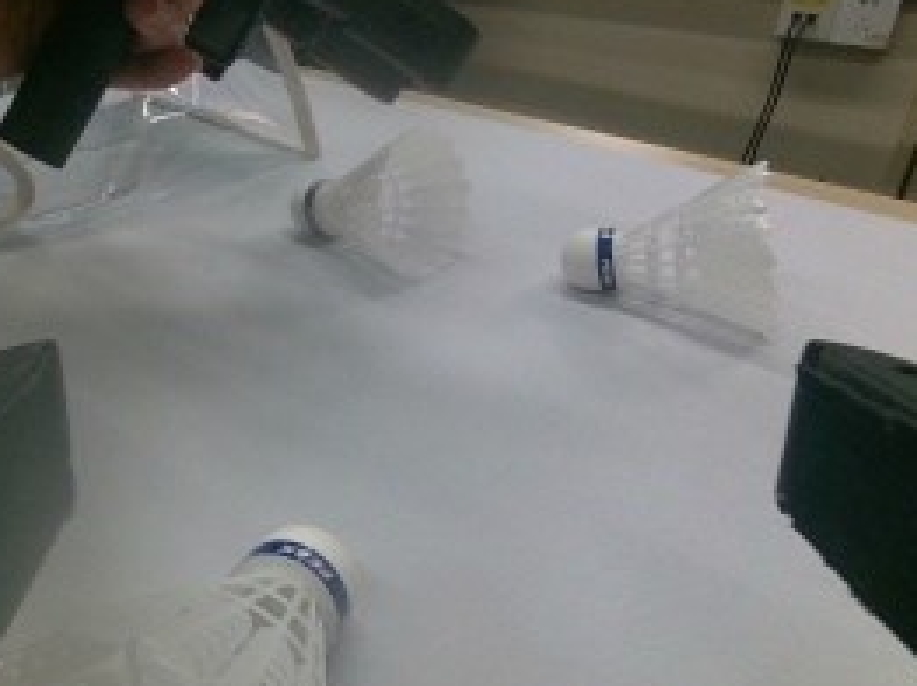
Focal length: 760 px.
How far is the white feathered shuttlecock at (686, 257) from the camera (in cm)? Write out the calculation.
Actual span ≈ 7.5 cm
Edge pixels: (566, 271), (771, 248)
Span in pixels = √((771 - 566)² + (271 - 248)²) = 206 px
Distance = focal length × actual span / span in pixels = 760 × 7.5 / 206 = 27.7 cm
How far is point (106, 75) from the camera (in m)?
0.264
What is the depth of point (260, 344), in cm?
27.7
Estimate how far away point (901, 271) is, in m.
0.333
